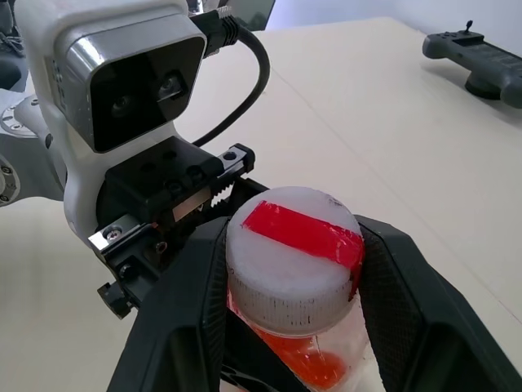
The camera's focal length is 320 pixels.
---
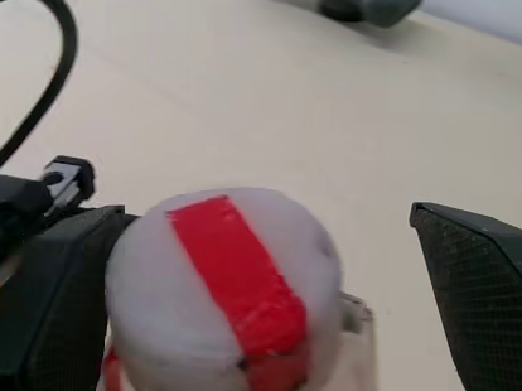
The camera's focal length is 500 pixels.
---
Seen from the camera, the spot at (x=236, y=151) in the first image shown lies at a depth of 5.9 in.
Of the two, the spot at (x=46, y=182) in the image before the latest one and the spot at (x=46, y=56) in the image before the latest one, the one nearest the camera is the spot at (x=46, y=56) in the image before the latest one.
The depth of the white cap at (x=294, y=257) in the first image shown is 3.2 in.
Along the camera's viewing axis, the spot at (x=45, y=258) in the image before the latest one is 10.3 in out.
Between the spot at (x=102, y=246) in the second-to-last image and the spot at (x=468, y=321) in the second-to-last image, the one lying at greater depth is the spot at (x=102, y=246) in the second-to-last image.
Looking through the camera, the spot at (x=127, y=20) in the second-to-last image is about 3.6 in away.
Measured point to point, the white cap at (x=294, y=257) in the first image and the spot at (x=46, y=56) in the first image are 3.6 in apart.
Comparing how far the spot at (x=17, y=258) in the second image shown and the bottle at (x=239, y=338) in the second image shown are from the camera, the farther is the spot at (x=17, y=258) in the second image shown.
